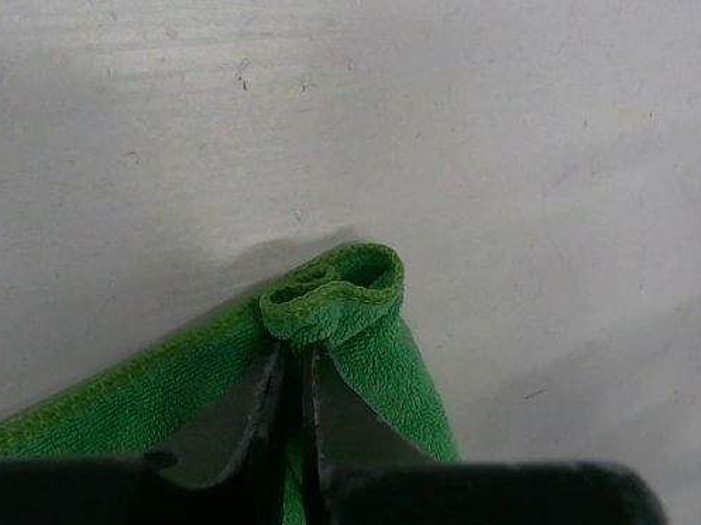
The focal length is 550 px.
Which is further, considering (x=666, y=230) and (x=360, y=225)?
(x=666, y=230)

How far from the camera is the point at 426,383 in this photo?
176 mm

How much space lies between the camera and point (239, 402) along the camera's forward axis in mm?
97

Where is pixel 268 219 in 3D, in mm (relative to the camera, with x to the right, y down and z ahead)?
(-22, -11, 145)

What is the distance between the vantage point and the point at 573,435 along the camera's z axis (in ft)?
0.76

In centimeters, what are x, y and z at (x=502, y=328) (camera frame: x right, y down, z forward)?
(5.4, 2.3, 19.7)

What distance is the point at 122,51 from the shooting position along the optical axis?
0.12 m

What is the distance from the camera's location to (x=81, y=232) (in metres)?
0.12

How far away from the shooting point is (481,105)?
0.559 ft

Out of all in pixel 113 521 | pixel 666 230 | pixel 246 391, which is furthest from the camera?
pixel 666 230

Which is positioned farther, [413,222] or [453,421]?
[453,421]

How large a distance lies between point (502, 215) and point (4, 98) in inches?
5.71

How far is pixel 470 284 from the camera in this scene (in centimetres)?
18.5

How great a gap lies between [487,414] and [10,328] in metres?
0.16

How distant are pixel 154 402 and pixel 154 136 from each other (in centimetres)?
6.6

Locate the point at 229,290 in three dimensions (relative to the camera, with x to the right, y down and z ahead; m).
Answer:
(-0.032, 0.007, 0.145)

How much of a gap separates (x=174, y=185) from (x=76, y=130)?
0.02 metres

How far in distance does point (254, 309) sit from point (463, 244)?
73mm

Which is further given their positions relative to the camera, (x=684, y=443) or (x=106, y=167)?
(x=684, y=443)

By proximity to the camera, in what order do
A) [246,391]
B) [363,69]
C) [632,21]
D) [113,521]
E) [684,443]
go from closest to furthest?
[113,521] → [246,391] → [363,69] → [632,21] → [684,443]

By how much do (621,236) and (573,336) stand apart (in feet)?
0.14

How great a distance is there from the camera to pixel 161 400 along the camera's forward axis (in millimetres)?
137

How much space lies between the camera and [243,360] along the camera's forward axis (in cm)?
14.6
